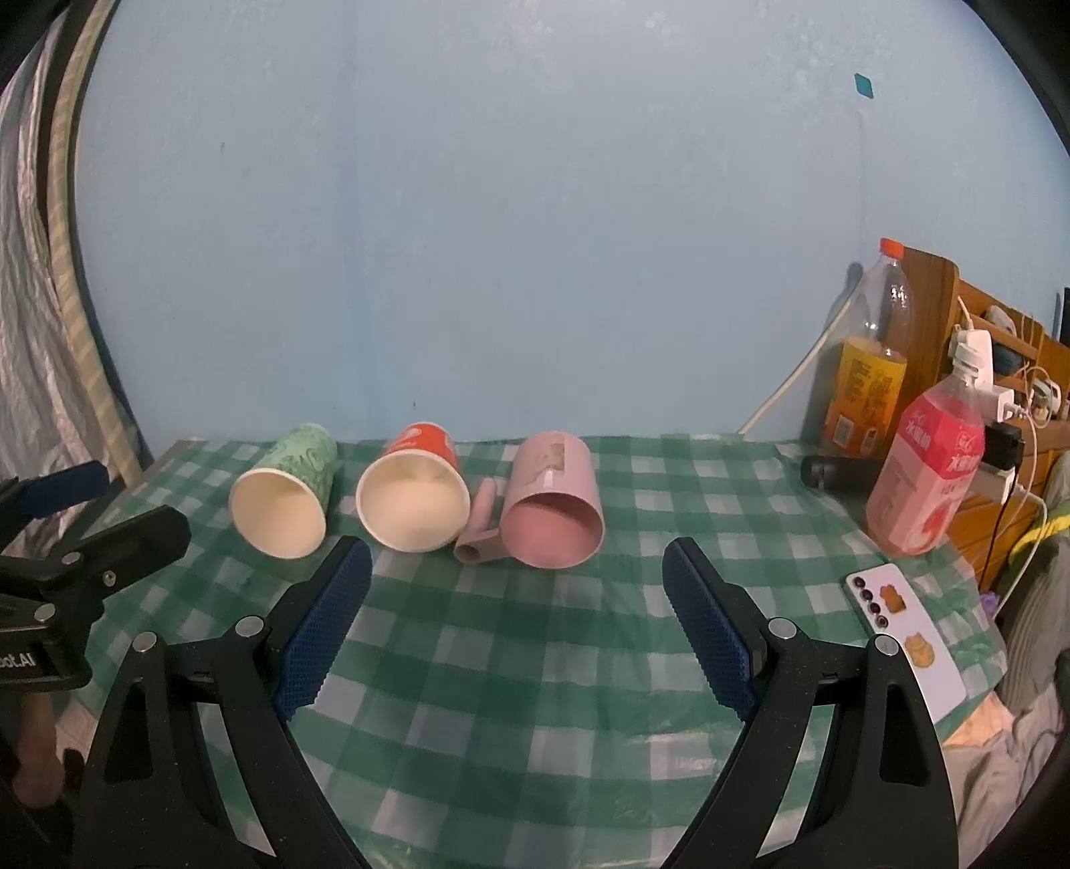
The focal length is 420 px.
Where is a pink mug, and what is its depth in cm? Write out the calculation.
Pixel: (552, 526)
Endpoints: (528, 565), (536, 434)
Apparent size = √((536 − 528)² + (565 − 434)²) = 131 px
Physical size ≈ 10.6 cm
Distance from the camera = focal length × physical size / apparent size = 420 × 10.6 / 131 = 34.0 cm
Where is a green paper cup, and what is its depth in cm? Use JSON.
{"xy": [280, 499], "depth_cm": 33.3}
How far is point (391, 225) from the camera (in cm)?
35.9
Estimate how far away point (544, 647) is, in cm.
24.3
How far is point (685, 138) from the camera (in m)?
0.299
